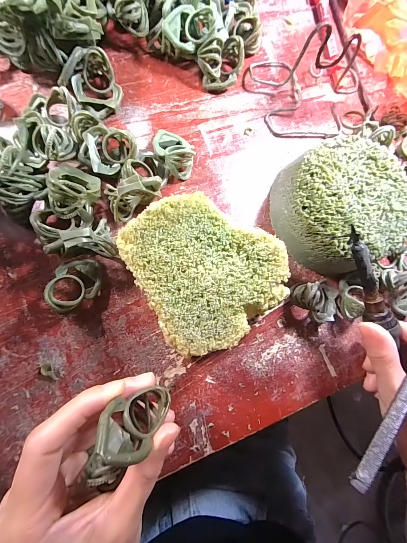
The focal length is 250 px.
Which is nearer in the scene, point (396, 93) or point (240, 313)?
point (240, 313)

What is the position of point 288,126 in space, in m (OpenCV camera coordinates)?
(0.081, -0.138, 0.237)

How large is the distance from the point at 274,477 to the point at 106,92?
453 mm

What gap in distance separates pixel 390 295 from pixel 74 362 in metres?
0.270

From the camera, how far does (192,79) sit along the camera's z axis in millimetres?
224

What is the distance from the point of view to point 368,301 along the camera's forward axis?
0.179m

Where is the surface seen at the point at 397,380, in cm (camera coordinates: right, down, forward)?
(13.4, 7.5, 17.1)

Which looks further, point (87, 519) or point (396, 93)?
point (396, 93)

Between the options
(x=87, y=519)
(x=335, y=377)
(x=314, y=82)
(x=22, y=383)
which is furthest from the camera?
(x=314, y=82)

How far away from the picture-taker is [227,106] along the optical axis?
0.748 feet

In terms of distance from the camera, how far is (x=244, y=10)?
0.722 feet

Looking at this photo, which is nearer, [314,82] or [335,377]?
[335,377]

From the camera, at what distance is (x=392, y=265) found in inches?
9.27

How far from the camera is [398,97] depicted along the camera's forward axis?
26.7 cm

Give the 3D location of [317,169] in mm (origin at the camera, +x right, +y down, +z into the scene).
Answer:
(86, -77, 186)

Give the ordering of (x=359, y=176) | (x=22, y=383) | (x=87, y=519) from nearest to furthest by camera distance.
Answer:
(x=87, y=519), (x=22, y=383), (x=359, y=176)

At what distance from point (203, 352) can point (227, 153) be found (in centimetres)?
17.1

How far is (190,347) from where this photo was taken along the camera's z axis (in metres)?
0.153

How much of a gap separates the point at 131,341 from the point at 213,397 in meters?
0.077

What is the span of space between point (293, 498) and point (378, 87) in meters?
0.497

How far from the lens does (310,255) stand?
203mm

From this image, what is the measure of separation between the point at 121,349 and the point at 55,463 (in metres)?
0.076

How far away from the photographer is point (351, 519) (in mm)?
922
